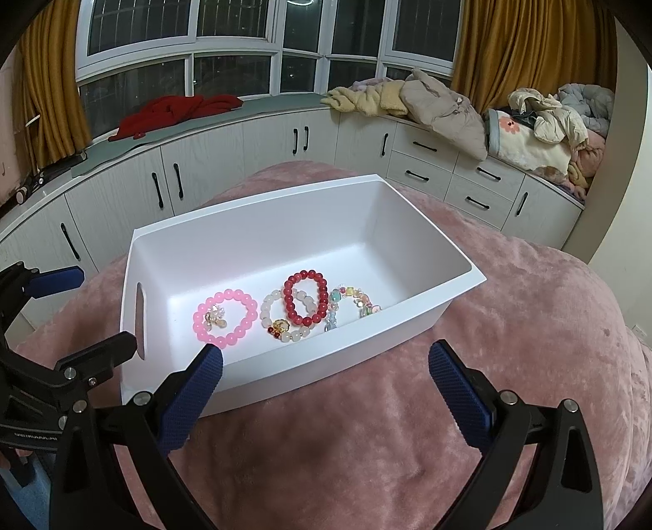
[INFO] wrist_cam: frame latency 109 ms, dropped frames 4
Q1. distance from the pink plush blanket at (410, 431) to the white plastic bin at (410, 226), in metres?
A1. 0.208

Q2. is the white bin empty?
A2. No, there are beaded bracelets in it.

Q3. is the pink plush blanket at (410, 431) nearer to camera compared to the white plastic bin at (410, 226)
Answer yes or no.
A3. yes

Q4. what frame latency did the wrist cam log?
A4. 109 ms

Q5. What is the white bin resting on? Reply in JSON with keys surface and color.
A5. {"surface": "plush fabric", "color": "pink"}

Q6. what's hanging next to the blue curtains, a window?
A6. There are windows there, but the curtains are mustard-gold, not blue.

Q7. camera to the red garment at (177, 110) distance pls
(Unit: metres)
A7. 0.766

